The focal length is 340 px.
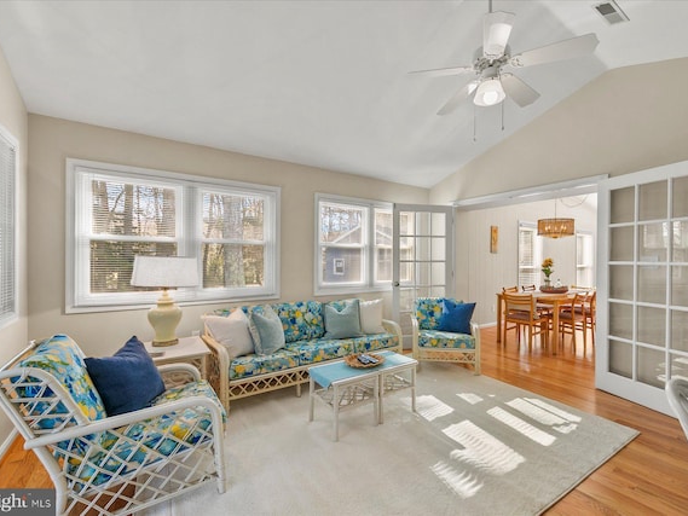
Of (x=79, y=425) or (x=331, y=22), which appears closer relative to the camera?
(x=79, y=425)

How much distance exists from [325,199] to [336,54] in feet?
6.25

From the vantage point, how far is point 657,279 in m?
2.82

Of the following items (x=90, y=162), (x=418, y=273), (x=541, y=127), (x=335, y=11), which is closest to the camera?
(x=335, y=11)

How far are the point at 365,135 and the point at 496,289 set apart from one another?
158 inches

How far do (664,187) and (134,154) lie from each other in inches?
184

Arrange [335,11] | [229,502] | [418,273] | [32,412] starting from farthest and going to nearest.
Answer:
1. [418,273]
2. [335,11]
3. [229,502]
4. [32,412]

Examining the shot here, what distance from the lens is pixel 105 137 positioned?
3.09 metres

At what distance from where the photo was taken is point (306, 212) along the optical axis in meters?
4.18

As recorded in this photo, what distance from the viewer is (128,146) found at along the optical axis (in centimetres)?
317

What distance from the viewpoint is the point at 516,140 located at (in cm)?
409

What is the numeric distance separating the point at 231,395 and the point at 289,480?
3.49 feet

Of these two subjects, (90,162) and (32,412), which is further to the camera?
(90,162)

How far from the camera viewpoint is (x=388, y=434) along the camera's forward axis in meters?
2.47

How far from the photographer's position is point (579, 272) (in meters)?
7.86

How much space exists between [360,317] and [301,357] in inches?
37.1

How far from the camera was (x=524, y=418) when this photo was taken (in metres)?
2.66

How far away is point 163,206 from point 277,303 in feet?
4.99

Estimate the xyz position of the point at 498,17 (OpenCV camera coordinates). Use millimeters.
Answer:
(818, -1268, 1756)

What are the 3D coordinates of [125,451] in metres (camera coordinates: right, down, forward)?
(-1.05, 0.94, 1.70)

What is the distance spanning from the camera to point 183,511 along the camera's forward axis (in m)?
1.79

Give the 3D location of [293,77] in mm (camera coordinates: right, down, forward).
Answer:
(-410, -1476, 2809)

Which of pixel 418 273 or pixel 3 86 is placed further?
pixel 418 273
